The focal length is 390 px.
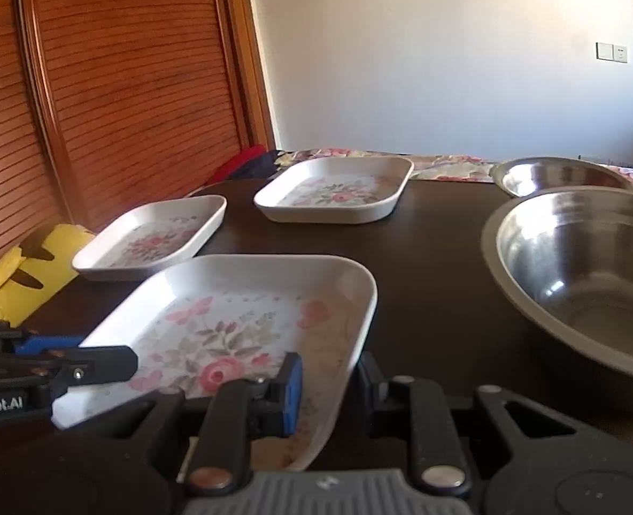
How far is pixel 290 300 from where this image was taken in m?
0.20

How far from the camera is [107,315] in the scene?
28.5cm

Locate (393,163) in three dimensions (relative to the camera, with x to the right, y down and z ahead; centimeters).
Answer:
(8.7, -10.7, 43.6)

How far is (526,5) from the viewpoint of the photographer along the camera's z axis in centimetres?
143.6

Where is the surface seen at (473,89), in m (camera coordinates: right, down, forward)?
(0.797, -0.866, 1.784)

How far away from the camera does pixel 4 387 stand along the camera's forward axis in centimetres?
10.1

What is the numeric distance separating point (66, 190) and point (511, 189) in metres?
0.88

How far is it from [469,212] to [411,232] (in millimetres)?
65

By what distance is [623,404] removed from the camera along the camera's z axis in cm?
12.2

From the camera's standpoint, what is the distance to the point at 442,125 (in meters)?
1.96

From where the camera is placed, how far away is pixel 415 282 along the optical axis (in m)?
0.26

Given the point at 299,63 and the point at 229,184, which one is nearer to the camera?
the point at 229,184

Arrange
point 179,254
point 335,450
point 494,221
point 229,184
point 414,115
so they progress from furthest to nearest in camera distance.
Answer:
point 414,115 > point 229,184 > point 179,254 > point 494,221 > point 335,450

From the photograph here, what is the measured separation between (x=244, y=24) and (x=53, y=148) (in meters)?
1.70

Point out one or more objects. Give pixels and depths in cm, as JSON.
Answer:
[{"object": "wooden slatted door", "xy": [60, 78], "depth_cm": 69.9}, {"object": "plate", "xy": [231, 335], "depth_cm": 18.1}]

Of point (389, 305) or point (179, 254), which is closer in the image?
point (389, 305)

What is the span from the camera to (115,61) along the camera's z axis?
0.82 metres

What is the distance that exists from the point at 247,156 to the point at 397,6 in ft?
4.03
